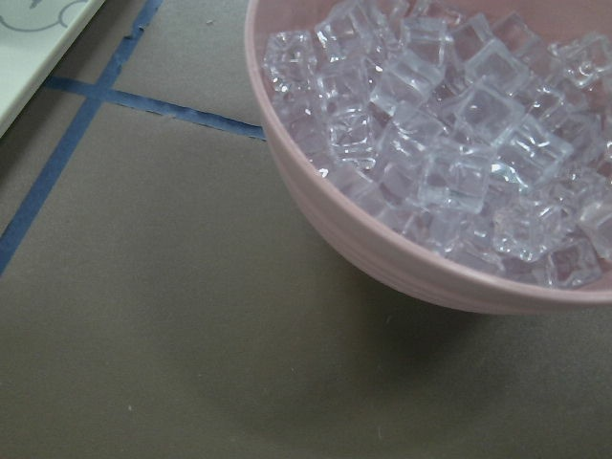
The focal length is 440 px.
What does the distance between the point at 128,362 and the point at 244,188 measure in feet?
0.339

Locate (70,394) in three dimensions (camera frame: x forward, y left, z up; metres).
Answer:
(0.188, 0.100, -0.069)

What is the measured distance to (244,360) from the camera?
202mm

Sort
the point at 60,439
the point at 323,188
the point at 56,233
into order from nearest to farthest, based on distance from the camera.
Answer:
the point at 323,188, the point at 60,439, the point at 56,233

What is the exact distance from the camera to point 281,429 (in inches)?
7.52

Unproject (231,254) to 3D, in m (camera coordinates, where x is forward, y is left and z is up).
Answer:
(0.224, 0.038, -0.011)

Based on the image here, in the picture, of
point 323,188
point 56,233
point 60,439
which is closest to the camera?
point 323,188

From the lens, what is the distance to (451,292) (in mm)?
140

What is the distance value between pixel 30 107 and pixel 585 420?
33.1cm

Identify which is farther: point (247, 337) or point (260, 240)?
point (260, 240)

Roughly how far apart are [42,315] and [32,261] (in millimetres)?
28

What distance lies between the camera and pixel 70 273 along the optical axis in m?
0.211

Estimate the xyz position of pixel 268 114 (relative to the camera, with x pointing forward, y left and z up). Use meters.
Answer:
(0.143, 0.012, 0.038)

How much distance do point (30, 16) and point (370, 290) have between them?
0.877ft

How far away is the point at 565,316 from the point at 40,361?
0.252m

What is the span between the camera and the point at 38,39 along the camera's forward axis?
0.267 metres

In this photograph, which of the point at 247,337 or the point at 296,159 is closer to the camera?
the point at 296,159

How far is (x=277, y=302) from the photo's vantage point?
216 millimetres

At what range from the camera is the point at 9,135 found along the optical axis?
240 mm

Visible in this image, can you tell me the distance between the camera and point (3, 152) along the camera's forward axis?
235 millimetres

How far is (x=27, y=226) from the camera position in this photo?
21.8 cm

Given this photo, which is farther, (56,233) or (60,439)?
(56,233)

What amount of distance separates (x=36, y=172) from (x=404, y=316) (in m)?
0.203
